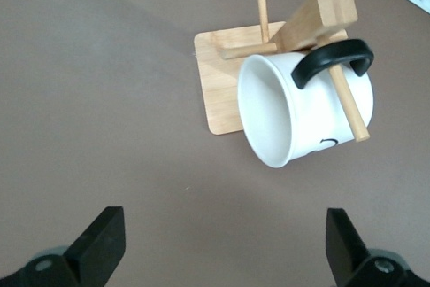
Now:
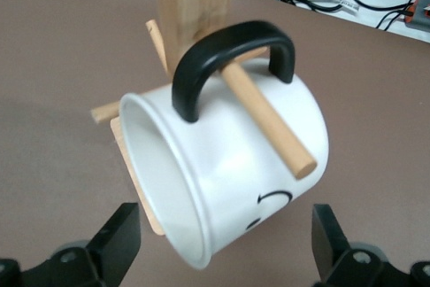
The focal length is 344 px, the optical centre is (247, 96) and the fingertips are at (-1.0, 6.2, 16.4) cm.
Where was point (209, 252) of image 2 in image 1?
[288, 159]
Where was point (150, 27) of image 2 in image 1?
out of view
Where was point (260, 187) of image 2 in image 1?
[325, 134]
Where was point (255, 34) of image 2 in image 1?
[356, 50]
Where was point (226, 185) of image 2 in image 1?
[308, 128]
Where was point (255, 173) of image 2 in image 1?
[324, 125]
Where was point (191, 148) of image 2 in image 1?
[297, 103]
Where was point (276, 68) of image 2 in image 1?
[356, 65]
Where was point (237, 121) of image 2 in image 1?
[325, 94]
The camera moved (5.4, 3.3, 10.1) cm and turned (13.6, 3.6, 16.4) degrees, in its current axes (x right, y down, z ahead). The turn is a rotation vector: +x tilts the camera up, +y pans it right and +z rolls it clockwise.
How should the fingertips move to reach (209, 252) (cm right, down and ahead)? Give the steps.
Match in image 1: (288, 159)
Lens distortion: small
With the camera's turn undone = (288, 159) rotated by (-13.6, -3.6, -16.4) degrees = (298, 235)
Parallax in x = 298 - 209 = 89 px
Pixels from centre = 298 - 247 = 51 px
Depth = (focal length * move right - pixels from centre * move ahead) / parallax = (344 * 5.4 - 51 * 10.1) / 89 = (1857.6 - 515.1) / 89 = 1342.5 / 89 = 15.1 cm
Right of the camera = (x - centre x) * depth / focal length = (209 - 247) * 15.1 / 344 = -1.7 cm
Down from the camera = (y - centre y) * depth / focal length = (252 - 96) * 15.1 / 344 = 6.8 cm
From the fingertips = (right, down, depth) - fingertips = (-1.7, 6.8, 15.1) - (-1.0, 6.2, 16.4) = (-0.7, 0.6, -1.3) cm
If I closed now, would that point be between the fingertips? yes
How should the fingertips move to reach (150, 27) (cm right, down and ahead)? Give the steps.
Match in image 1: out of view, so can't triangulate
Depth by eye ≈ 31.5 cm
Right of the camera = (x - centre x) * depth / focal length = (150 - 247) * 31.5 / 344 = -8.9 cm
Down from the camera = (y - centre y) * depth / focal length = (27 - 96) * 31.5 / 344 = -6.3 cm
From the fingertips = (right, down, depth) - fingertips = (-8.9, -6.3, 31.5) - (-1.0, 6.2, 16.4) = (-7.9, -12.5, 15.1) cm
If I closed now, would that point be between the fingertips? no
